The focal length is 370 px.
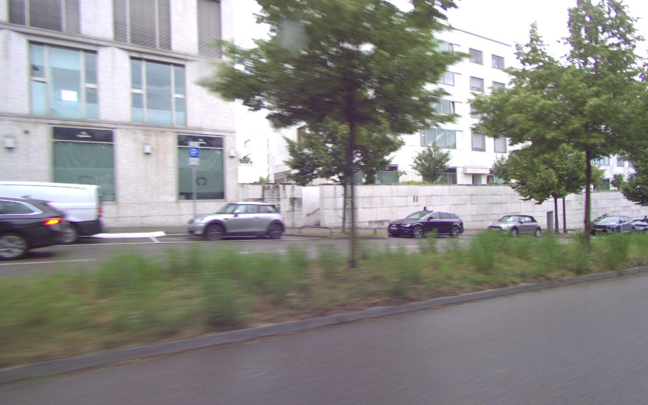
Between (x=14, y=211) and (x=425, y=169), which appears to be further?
(x=425, y=169)

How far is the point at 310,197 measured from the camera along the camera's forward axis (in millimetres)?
26008

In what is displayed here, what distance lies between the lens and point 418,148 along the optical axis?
3614 cm

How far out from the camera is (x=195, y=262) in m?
5.94

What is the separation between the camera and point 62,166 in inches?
678

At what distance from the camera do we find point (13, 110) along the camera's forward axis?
16207mm

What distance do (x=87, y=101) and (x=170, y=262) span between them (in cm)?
1645

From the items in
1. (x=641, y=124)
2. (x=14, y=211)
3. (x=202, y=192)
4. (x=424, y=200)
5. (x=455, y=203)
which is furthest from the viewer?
(x=455, y=203)

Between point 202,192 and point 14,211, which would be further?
point 202,192

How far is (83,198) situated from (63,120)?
831 centimetres

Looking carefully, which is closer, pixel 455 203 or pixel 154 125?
pixel 154 125

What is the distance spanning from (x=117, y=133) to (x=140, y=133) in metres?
1.06

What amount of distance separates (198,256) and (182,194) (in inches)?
629

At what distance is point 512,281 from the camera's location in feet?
23.3

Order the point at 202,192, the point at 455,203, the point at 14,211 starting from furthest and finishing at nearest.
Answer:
1. the point at 455,203
2. the point at 202,192
3. the point at 14,211

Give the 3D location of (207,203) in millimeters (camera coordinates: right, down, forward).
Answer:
(-6615, 72, 20690)

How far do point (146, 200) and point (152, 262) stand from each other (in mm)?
15161

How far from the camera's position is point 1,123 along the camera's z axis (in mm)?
16010

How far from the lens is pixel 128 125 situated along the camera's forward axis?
18.6 metres

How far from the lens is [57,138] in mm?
17198

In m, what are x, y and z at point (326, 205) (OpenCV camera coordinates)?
(0.15, 0.18, 24.82)

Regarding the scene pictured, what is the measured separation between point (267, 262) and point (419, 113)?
350cm

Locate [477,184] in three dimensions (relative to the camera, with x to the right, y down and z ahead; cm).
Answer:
(1365, -155, 3318)
